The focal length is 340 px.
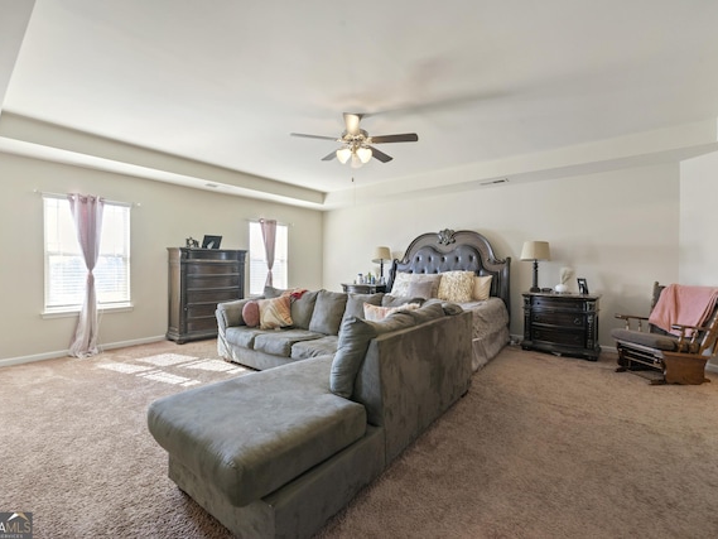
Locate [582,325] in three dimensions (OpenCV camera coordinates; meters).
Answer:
(2.82, 0.70, 4.34)

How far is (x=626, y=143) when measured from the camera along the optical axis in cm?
401

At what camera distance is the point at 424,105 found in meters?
3.24

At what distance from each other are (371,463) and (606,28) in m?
3.05

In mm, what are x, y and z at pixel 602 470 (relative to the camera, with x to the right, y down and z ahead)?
(1438, 1186, 2030)

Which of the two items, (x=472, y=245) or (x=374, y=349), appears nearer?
(x=374, y=349)

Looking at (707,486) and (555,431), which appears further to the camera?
(555,431)

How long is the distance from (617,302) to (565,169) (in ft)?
6.30

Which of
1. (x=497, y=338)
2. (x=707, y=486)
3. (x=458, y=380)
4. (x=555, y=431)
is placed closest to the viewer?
(x=707, y=486)

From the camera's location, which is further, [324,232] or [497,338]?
[324,232]

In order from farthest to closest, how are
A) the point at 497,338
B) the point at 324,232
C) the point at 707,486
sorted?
the point at 324,232 → the point at 497,338 → the point at 707,486

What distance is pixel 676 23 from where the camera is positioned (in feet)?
7.10

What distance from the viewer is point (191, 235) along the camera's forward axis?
18.6ft

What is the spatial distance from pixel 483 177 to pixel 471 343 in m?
2.82

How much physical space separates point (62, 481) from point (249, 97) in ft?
10.1

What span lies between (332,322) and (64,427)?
2394 millimetres

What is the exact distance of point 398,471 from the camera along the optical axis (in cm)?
200

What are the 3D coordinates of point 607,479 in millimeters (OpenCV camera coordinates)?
(1408, 1187, 1947)

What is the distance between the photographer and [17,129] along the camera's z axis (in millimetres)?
3496

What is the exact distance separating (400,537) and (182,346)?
4.43 m

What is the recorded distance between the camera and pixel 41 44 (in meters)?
2.33

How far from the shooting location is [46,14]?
204cm

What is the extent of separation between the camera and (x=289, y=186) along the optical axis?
21.3 feet
